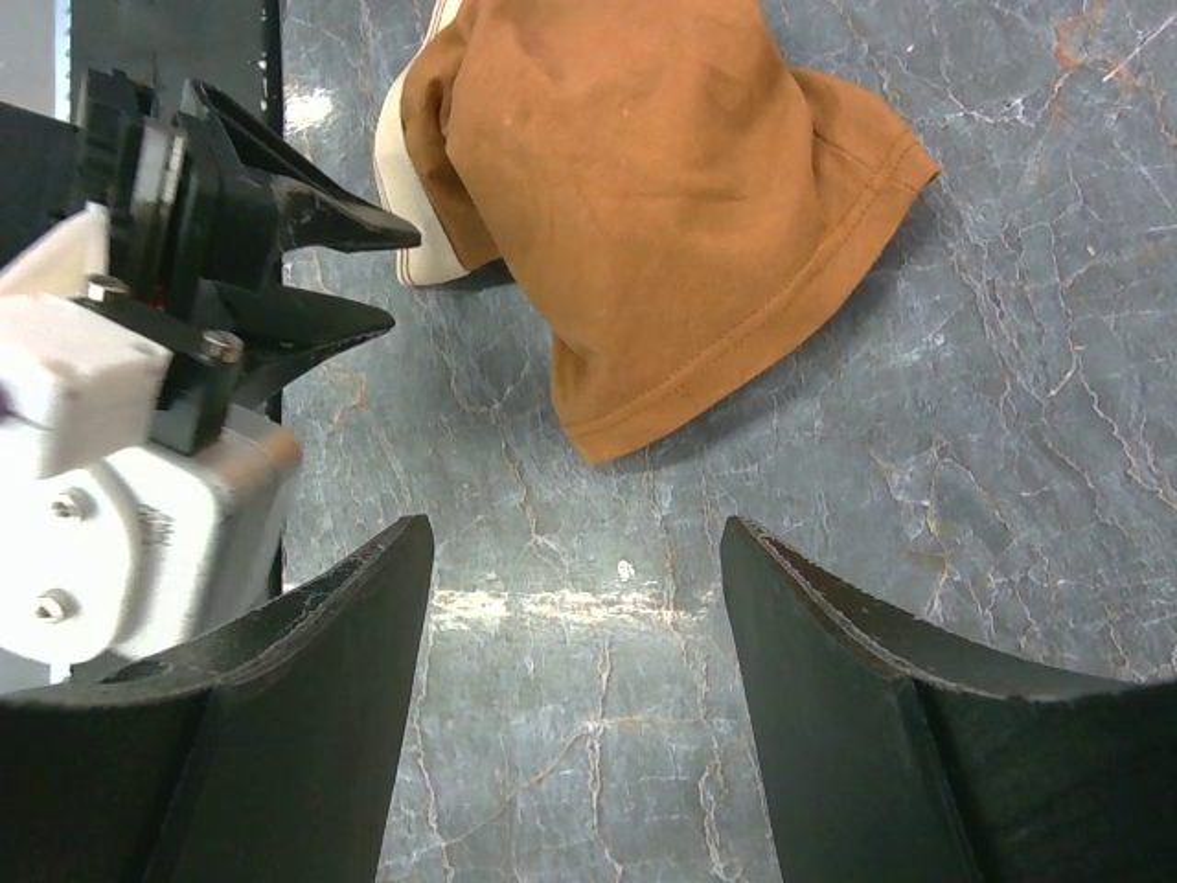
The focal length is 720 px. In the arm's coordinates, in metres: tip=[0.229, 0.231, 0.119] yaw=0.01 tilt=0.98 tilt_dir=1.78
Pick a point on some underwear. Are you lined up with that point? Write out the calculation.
Underwear: at (662, 203)
Spot straight below the gripper: (667, 528)
Gap right in the image ~ 0.011 m
Gap up in the image ~ 0.093 m
Image right, in the arm's axes = (cos(yaw), sin(yaw)) = (cos(0.01), sin(0.01)) = (1.000, 0.010)
Image up, in the arm's axes = (-sin(yaw), cos(yaw)) = (-0.010, 1.000)
Move = gap right * image right + gap up * image up = 0.011 * (1.000, 0.010) + 0.093 * (-0.010, 1.000) = (0.010, 0.093) m
New position = tip + move = (0.229, 0.231) + (0.010, 0.093) = (0.239, 0.324) m
Distance to move = sqrt(0.010**2 + 0.093**2) = 0.094 m
Lined up (within 0.02 m)? 0.094 >= 0.02, so no
